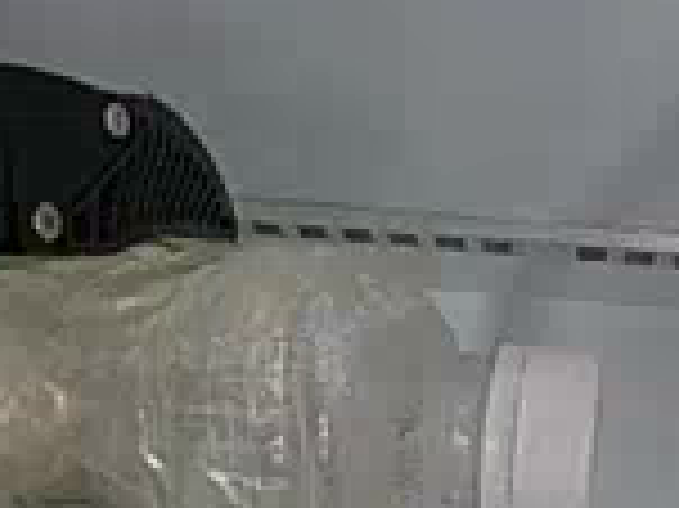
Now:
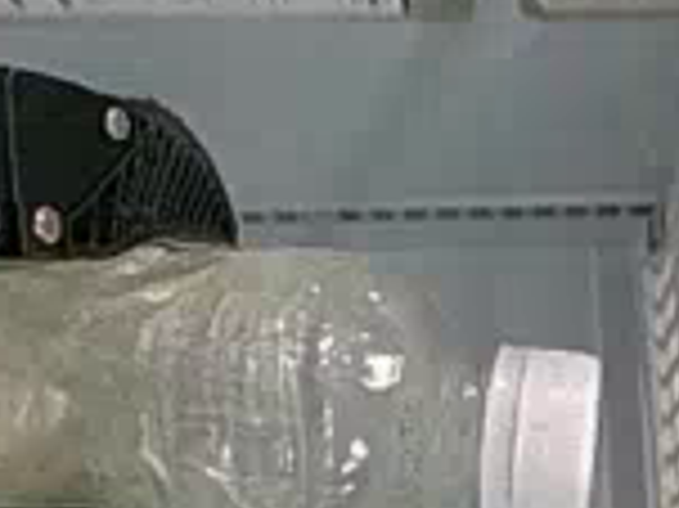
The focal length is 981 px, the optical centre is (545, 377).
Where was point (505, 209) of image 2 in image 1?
out of view
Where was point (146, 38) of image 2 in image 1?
out of view
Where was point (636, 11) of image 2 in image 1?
out of view
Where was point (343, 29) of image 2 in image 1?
out of view
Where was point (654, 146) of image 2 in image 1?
out of view
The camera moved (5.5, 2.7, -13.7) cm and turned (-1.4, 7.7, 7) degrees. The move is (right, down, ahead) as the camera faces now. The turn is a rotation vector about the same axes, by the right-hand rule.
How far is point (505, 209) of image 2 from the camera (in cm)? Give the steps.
Match in image 1: out of view, so can't triangulate
Estimated depth ≈ 42.8 cm
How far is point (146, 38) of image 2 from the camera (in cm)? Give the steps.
Match in image 1: out of view, so can't triangulate
Estimated depth ≈ 30.9 cm
